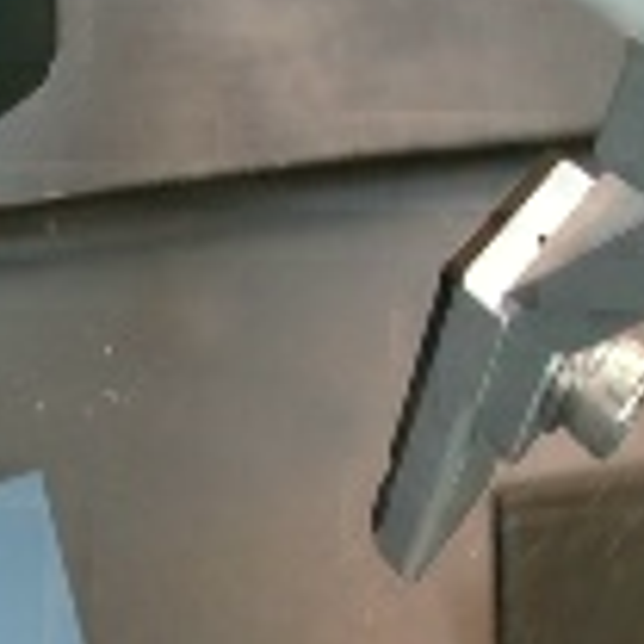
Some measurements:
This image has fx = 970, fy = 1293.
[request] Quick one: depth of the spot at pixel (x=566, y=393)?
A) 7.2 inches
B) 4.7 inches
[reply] B) 4.7 inches
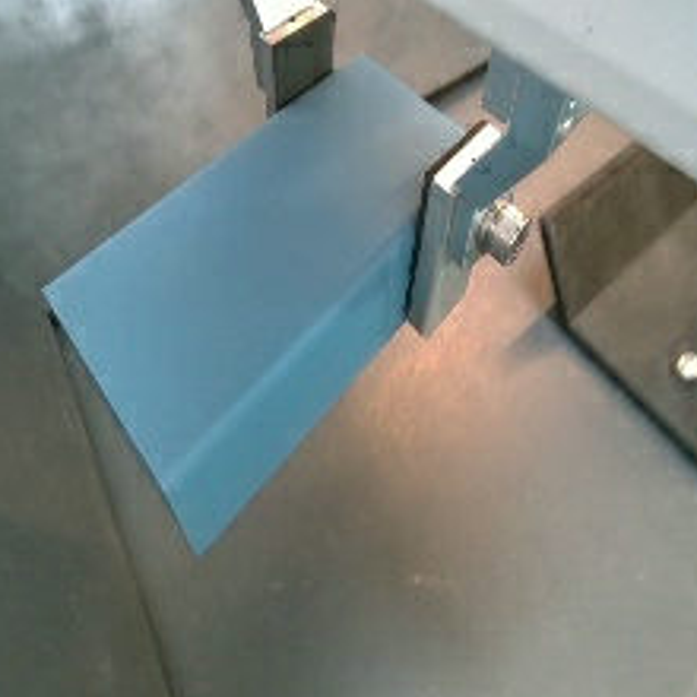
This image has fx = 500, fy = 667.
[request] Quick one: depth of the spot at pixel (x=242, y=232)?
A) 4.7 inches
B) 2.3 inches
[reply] A) 4.7 inches
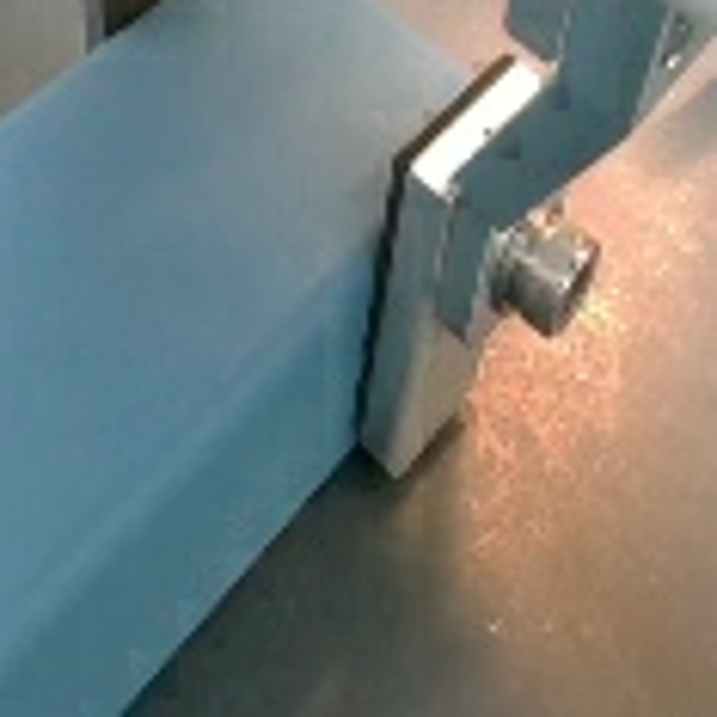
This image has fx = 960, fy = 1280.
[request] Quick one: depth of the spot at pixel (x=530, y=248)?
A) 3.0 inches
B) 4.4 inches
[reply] B) 4.4 inches
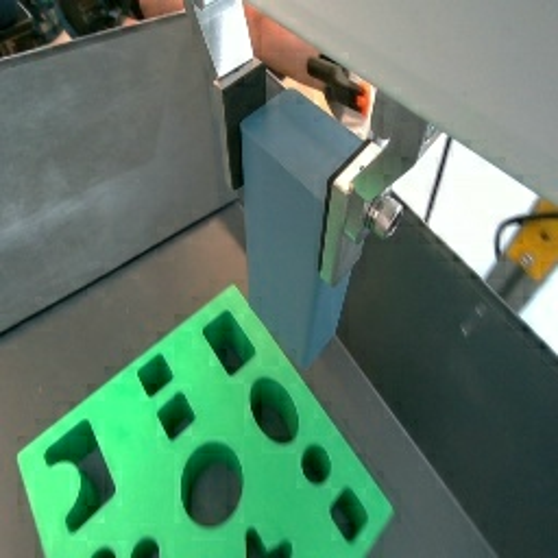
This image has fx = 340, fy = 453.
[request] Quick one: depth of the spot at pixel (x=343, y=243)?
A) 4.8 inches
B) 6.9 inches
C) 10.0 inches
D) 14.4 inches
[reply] A) 4.8 inches
